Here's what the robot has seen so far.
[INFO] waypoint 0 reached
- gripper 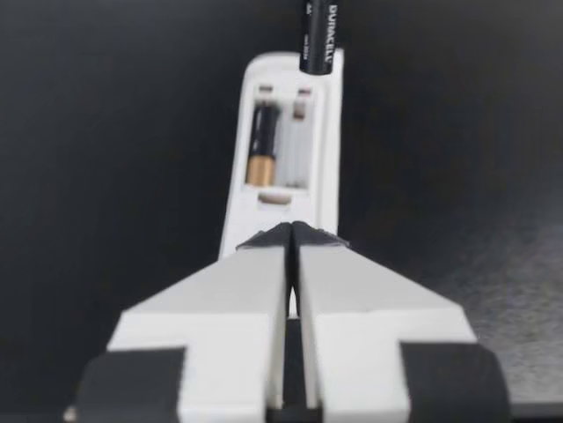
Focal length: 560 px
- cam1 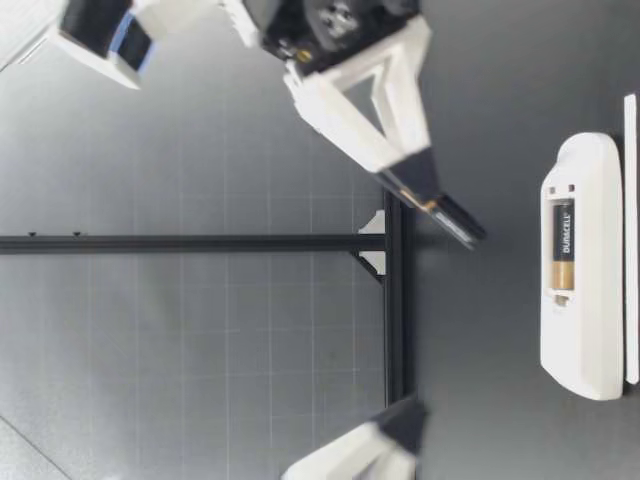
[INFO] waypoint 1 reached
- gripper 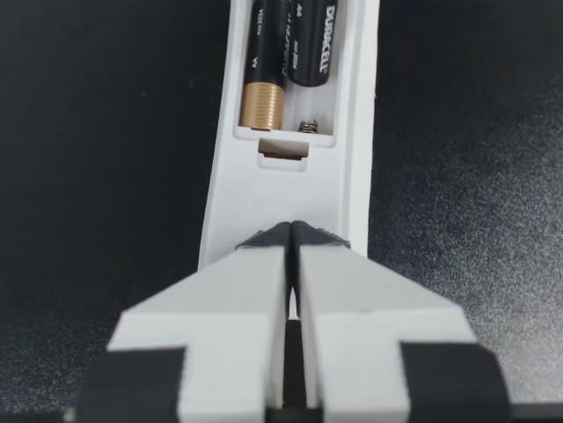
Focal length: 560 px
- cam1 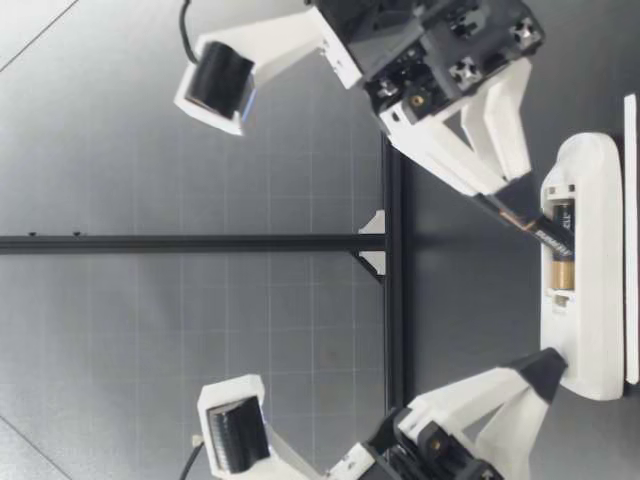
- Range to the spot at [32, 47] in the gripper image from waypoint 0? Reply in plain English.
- The camera is separated from the spot at [32, 47] in the gripper image from waypoint 0 by 31 centimetres.
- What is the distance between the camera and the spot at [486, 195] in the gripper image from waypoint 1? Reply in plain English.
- The spot at [486, 195] in the gripper image from waypoint 1 sits 19 centimetres from the camera.
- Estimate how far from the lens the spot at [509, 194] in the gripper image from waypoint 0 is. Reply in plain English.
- The camera sees the spot at [509, 194] in the gripper image from waypoint 0 at a depth of 29 centimetres.
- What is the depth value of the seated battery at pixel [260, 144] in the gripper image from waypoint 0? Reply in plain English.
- Looking through the camera, the seated battery at pixel [260, 144] in the gripper image from waypoint 0 is about 29 centimetres away.
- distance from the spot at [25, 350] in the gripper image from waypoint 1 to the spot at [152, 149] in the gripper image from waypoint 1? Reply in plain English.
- distance from the spot at [25, 350] in the gripper image from waypoint 1 to the spot at [152, 149] in the gripper image from waypoint 1 is roughly 8 centimetres
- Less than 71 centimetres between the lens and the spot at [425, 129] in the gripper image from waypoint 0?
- yep
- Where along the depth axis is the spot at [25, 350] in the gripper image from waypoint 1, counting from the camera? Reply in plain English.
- The spot at [25, 350] in the gripper image from waypoint 1 appears at a camera distance of 18 centimetres.
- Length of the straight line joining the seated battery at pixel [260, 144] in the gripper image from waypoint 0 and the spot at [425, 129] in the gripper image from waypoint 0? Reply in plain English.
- Measured in 3D, the distance from the seated battery at pixel [260, 144] in the gripper image from waypoint 0 to the spot at [425, 129] in the gripper image from waypoint 0 is 9 centimetres.
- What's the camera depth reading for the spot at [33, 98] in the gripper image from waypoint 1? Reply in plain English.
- The spot at [33, 98] in the gripper image from waypoint 1 sits 20 centimetres from the camera.
